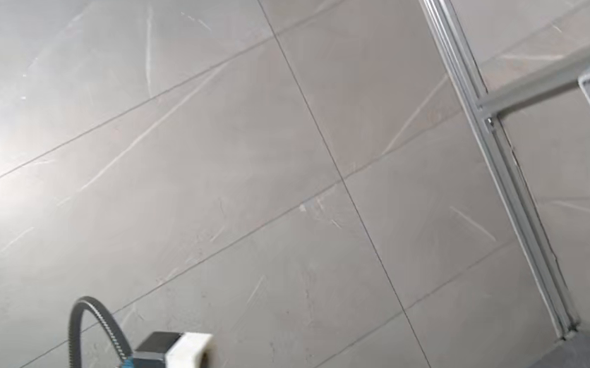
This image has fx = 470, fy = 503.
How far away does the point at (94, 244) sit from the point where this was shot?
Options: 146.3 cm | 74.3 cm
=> 74.3 cm
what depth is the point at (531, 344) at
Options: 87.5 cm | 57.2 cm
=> 87.5 cm
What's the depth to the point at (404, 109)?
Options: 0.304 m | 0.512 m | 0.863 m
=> 0.863 m
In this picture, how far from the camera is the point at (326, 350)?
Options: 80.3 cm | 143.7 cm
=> 80.3 cm
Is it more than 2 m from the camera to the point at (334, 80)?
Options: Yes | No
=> No
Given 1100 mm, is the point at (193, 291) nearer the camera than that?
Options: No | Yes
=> Yes
